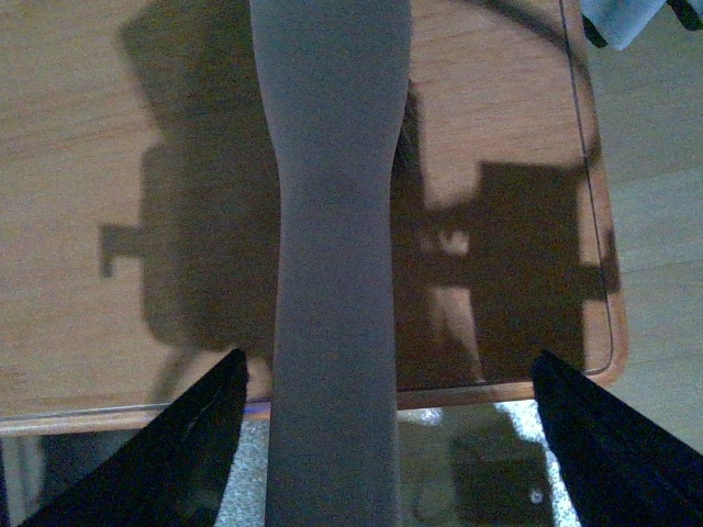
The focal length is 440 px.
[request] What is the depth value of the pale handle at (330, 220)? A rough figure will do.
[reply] Its depth is about 0.09 m.
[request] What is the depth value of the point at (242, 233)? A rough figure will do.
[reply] Its depth is about 0.15 m.
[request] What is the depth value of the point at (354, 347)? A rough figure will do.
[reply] Its depth is about 0.09 m.
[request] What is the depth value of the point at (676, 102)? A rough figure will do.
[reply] Its depth is about 0.58 m.
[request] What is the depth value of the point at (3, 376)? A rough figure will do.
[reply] Its depth is about 0.17 m.
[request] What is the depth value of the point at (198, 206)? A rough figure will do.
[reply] Its depth is about 0.16 m.
